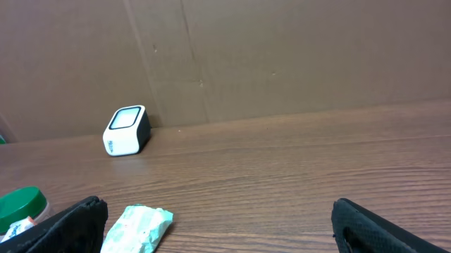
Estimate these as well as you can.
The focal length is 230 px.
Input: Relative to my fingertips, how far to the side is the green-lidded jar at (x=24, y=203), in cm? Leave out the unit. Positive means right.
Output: -27.1
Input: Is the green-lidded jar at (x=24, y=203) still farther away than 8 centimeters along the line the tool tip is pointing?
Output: yes
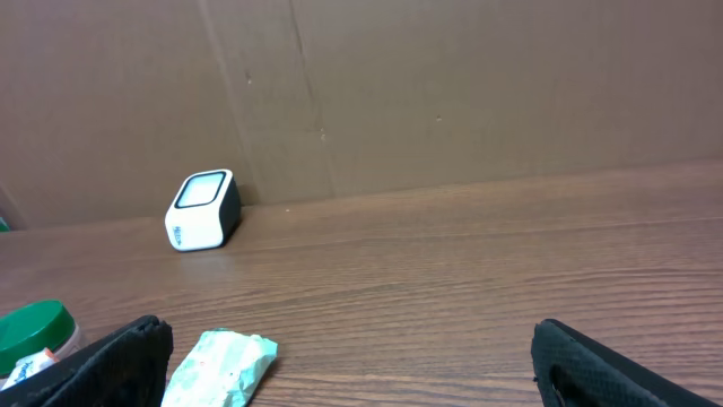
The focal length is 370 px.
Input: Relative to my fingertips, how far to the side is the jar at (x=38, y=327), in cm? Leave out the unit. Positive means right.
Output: -27.1
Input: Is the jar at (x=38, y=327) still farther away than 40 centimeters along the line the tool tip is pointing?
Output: no
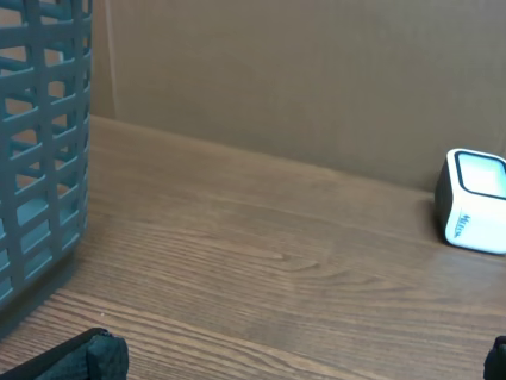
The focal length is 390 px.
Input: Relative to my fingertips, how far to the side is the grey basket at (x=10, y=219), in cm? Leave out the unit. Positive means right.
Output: -17.3
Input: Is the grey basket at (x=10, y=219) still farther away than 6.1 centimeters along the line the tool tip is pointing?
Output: yes
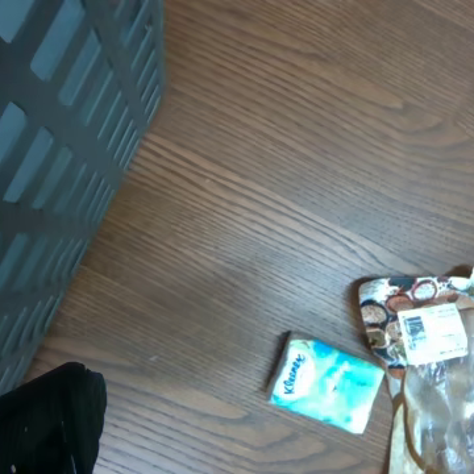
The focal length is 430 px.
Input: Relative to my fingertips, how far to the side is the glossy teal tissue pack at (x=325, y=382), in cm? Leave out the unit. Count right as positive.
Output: +2.0
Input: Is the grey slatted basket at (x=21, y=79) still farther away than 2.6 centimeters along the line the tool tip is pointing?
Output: yes
